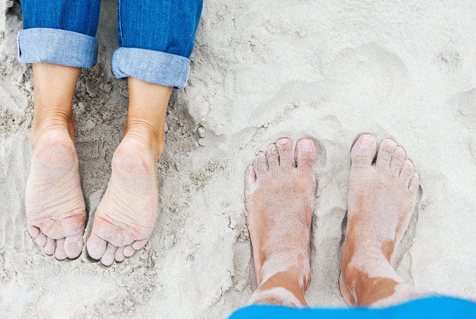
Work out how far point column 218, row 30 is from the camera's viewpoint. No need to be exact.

The distance from the camera to point column 218, row 30 comes out to 1.05 m.

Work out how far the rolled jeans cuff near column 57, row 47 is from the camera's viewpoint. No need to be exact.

The distance from the camera to the rolled jeans cuff near column 57, row 47 comes out to 0.92 m.

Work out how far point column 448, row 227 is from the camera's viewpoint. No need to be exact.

The distance from the camera to point column 448, row 227 comes out to 1.06 m.

